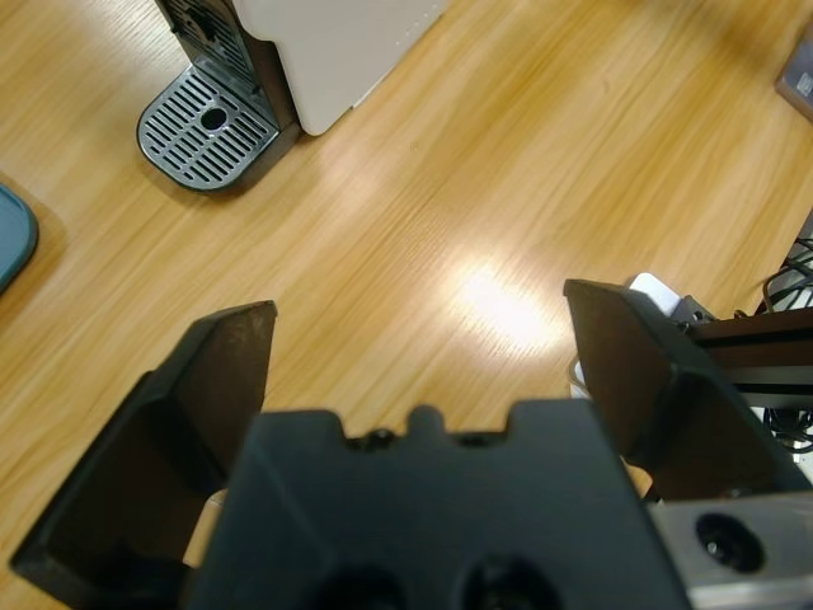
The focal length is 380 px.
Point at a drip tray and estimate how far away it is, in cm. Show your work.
Location: (201, 134)
Opposite edges: (156, 98), (245, 169)
Apparent size = √((245 - 156)² + (169 - 98)²) = 114 px
True size ≈ 8.3 cm
Distance = focal length · true size / apparent size = 380 · 8.3 / 114 = 27.7 cm
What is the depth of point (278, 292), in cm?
29.1
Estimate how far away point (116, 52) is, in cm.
29.5
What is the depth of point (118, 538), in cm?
6.3
